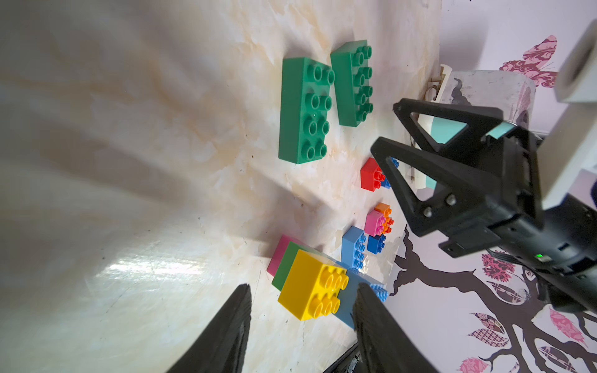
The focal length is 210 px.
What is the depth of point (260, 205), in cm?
14.8
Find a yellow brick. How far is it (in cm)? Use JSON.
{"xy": [316, 280], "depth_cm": 12.1}
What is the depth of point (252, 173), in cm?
13.5
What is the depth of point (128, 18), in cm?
7.4
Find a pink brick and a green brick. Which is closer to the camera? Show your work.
Pink brick: pixel (374, 223), depth ≈ 34.5 cm
Green brick: pixel (307, 76), depth ≈ 13.0 cm
Comparison: 13.0 < 34.5
Closer: green brick
